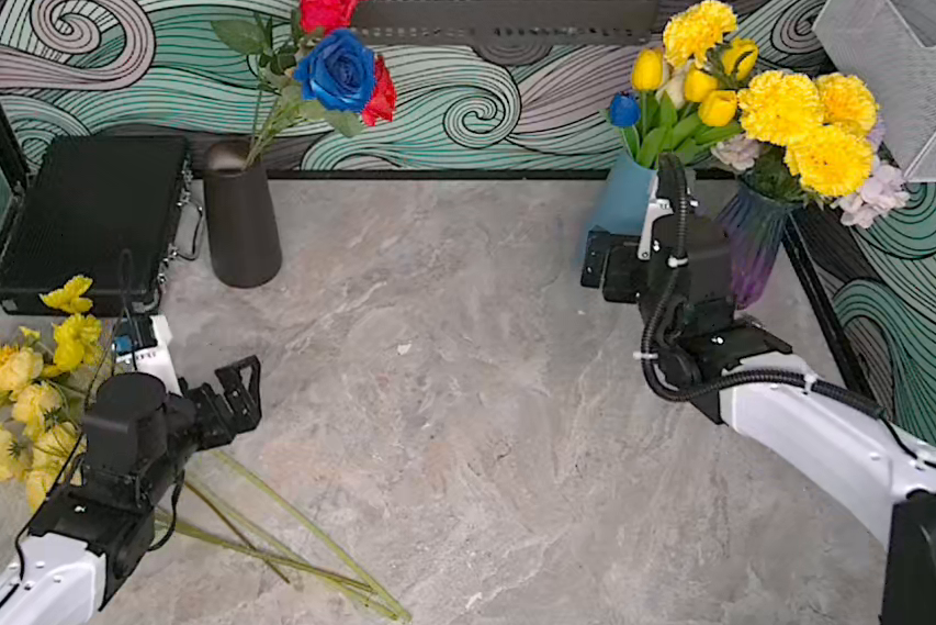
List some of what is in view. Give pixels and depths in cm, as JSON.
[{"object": "yellow ranunculus stem", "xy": [75, 337], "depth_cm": 96.9}, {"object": "black cylindrical vase", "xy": [238, 191], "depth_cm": 98.9}, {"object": "yellow carnation bouquet", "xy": [804, 138], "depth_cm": 77.5}, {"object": "black ribbed hard case", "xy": [100, 196], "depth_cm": 118.8}, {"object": "blue rose", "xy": [339, 73], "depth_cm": 70.5}, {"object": "yellow tulip bouquet", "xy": [680, 103], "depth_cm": 89.2}]
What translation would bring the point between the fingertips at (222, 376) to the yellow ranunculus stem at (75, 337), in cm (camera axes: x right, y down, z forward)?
-19.7, -2.9, 10.4
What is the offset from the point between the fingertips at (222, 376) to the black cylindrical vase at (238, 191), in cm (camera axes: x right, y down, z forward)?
-0.1, -20.8, 12.4
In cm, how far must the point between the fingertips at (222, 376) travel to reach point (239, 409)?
10.0
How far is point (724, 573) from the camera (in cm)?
85.5
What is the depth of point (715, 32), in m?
0.75
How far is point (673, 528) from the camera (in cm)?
88.8
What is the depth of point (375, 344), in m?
1.04
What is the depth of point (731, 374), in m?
0.61
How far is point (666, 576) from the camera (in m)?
0.85
